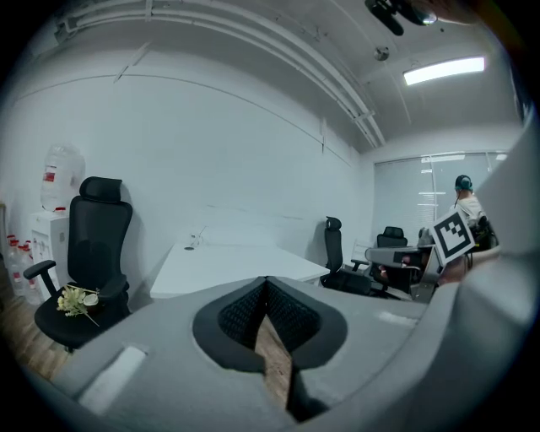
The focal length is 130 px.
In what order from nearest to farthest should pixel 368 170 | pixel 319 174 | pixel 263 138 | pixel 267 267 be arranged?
pixel 267 267, pixel 263 138, pixel 319 174, pixel 368 170

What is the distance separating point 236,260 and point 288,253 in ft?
1.587

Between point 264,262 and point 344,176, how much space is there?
2.034 meters

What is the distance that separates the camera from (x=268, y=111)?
117.5cm

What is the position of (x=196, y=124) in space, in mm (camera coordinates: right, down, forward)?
(-605, -741, 830)

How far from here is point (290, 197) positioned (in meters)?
1.342

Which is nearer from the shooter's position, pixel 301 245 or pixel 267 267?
pixel 267 267

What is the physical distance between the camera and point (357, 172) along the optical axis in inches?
90.34

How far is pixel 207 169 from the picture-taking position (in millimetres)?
912

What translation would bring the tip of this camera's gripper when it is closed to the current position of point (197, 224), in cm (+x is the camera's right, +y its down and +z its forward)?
(-55.5, 1.8, 78.0)

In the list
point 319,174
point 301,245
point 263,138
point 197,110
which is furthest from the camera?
point 319,174

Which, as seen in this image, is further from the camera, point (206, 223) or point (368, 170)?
point (368, 170)

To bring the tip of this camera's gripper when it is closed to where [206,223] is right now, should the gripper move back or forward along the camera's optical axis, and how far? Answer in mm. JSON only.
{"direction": "forward", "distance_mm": 812}

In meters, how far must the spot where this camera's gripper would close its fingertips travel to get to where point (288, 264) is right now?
0.736

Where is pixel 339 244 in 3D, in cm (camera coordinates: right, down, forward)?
(93.8, 40.2, 157.2)

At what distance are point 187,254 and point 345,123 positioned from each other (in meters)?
3.328

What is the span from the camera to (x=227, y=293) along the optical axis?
0.250ft

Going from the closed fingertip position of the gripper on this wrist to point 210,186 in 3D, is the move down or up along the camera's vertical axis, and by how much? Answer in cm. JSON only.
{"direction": "up", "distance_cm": 27.7}

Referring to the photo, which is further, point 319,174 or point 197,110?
point 319,174

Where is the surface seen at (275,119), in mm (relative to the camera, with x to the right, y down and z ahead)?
(61, -1057, 1220)

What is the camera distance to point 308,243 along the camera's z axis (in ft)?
4.962

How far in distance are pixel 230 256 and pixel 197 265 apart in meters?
0.254

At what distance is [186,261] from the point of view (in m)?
0.563

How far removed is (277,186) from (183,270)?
3.415 feet

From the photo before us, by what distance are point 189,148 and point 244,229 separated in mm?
801

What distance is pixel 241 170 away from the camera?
1.057 meters

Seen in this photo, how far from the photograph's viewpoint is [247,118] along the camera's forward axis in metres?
1.057
